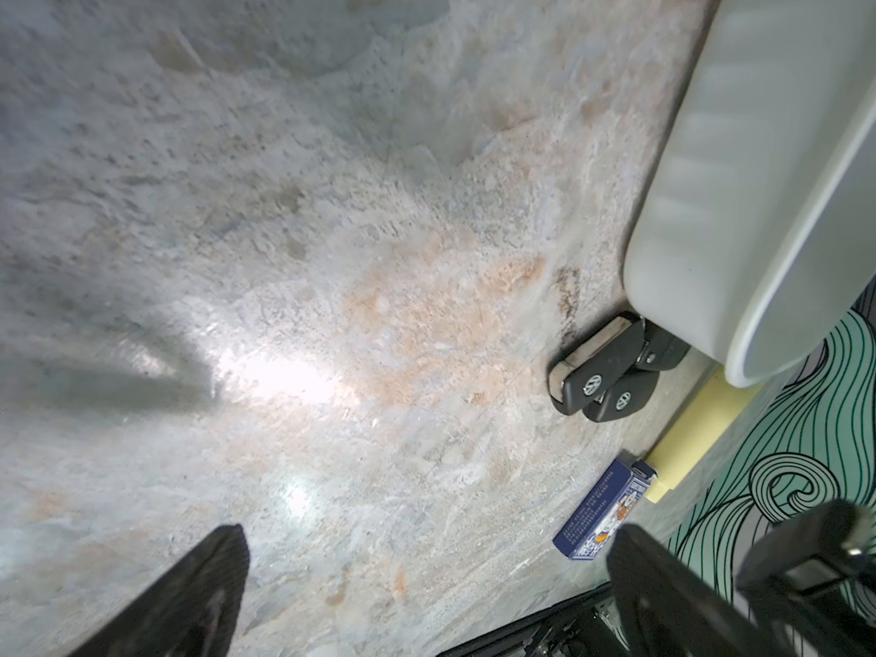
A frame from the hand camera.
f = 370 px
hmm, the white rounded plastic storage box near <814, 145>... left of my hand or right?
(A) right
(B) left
(A)
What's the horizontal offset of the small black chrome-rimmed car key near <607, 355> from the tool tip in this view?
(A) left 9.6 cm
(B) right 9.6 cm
(B)
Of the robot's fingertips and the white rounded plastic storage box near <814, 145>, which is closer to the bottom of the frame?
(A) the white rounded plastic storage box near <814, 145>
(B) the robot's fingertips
(B)
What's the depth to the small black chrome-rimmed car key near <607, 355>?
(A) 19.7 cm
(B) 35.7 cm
(A)
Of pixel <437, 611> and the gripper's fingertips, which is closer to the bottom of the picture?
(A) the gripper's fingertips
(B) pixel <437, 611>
(B)
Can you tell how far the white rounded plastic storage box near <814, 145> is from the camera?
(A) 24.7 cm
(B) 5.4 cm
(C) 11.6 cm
(C)
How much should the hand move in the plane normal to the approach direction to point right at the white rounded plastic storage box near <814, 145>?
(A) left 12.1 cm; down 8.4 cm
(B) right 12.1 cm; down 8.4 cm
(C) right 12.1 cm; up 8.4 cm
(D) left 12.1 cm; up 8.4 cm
(C)
